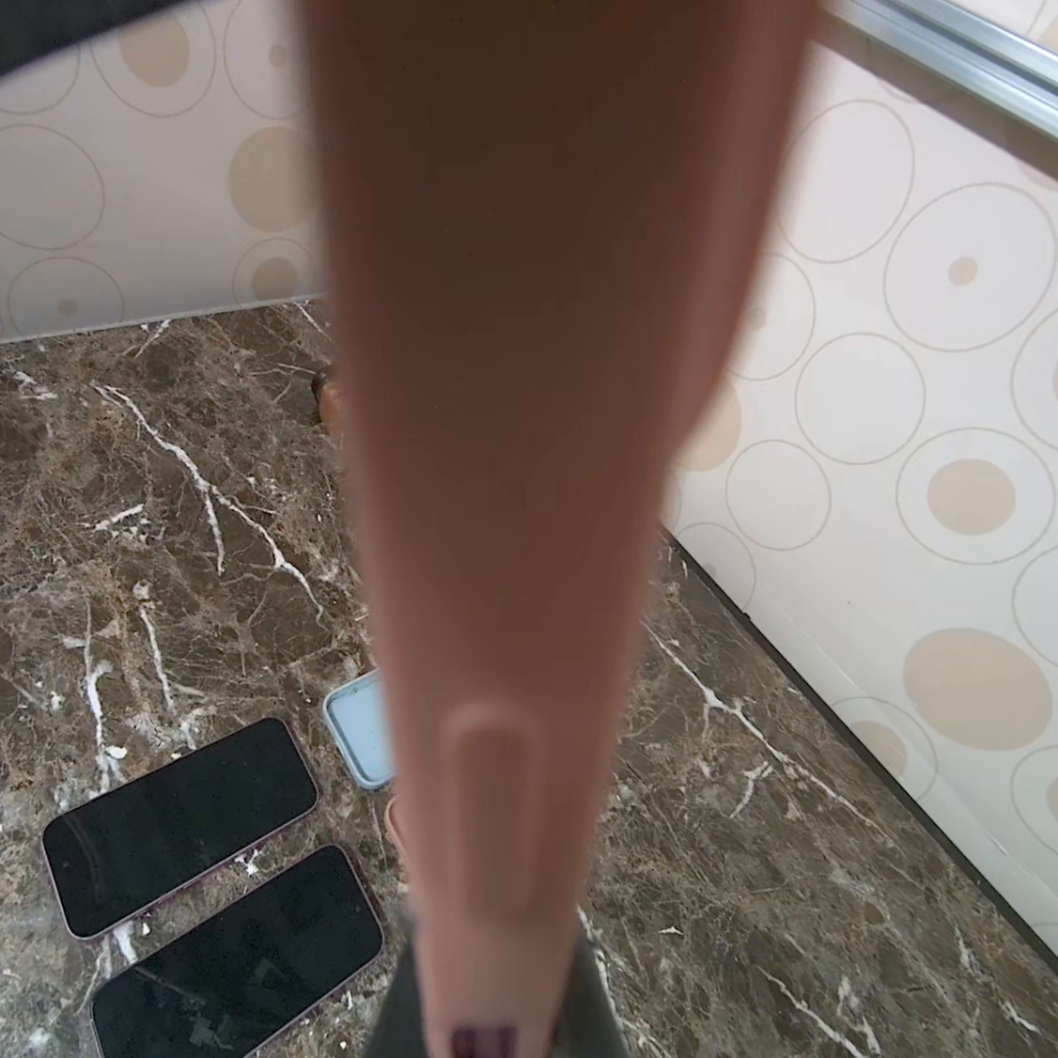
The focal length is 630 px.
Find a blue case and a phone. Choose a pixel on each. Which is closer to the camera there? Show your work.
Blue case: pixel (355, 702), depth ≈ 47.1 cm
Phone: pixel (224, 988), depth ≈ 35.1 cm
Depths: 35.1 < 47.1
Closer to the camera: phone
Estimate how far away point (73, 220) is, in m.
0.60
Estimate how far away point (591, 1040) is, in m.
0.07
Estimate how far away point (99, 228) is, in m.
0.62
